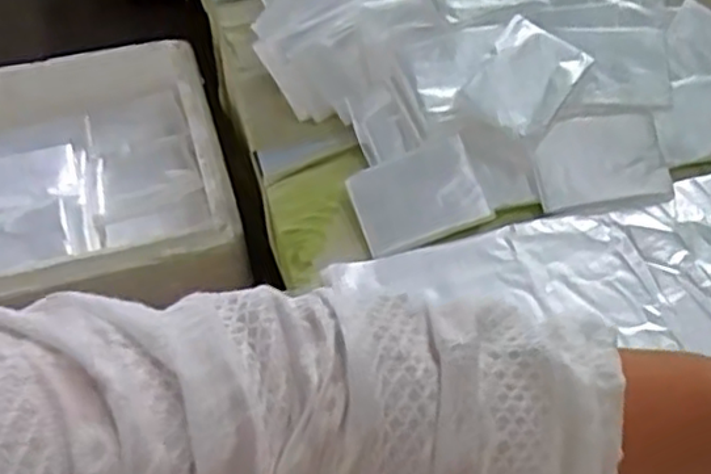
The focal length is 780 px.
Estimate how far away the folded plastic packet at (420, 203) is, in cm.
52.0
